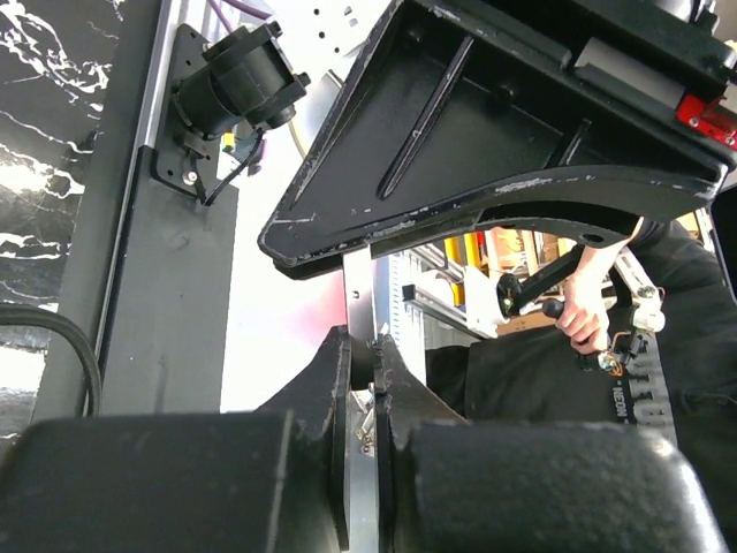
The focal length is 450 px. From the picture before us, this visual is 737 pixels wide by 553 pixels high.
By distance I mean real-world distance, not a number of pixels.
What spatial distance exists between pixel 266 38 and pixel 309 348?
14.31 inches

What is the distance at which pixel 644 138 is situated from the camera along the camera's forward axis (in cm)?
11.4

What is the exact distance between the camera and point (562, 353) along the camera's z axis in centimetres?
100.3

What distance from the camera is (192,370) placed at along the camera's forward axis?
1.440ft

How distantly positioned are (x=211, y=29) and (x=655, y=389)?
103.6 cm

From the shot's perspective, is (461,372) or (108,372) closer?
(108,372)

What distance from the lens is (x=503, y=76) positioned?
0.122 metres

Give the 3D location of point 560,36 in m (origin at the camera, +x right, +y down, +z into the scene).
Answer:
(0.052, -0.067, 0.121)

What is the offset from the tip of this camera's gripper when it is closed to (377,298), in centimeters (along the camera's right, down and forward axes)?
(1.4, 1.1, 60.8)

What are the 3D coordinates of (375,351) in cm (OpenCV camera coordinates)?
(0.2, 1.8, 11.7)

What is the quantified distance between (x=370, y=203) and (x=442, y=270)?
2.828 feet

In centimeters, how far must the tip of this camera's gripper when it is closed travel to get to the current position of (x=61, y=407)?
31.5

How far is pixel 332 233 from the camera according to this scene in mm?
127

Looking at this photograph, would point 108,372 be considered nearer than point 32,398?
No

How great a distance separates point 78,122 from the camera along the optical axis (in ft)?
1.287

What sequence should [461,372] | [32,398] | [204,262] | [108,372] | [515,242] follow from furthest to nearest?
[515,242]
[461,372]
[204,262]
[108,372]
[32,398]

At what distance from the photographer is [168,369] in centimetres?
41.9

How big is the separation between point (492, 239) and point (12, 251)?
284.8cm

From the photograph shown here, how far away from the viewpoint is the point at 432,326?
0.996 meters

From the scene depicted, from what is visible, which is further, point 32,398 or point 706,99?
point 32,398

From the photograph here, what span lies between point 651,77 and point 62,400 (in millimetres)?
412

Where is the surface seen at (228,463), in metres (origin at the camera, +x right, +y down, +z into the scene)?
(-0.010, 0.013, 0.032)

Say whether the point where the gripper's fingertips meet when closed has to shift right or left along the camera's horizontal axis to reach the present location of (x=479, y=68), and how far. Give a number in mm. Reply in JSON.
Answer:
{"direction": "right", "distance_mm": 32}

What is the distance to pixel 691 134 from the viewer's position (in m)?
0.112

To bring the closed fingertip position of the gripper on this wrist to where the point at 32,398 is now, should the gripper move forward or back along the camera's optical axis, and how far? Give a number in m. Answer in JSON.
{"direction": "forward", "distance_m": 0.178}

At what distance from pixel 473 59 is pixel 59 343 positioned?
0.371 meters

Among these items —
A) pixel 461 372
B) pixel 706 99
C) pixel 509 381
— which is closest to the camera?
pixel 706 99
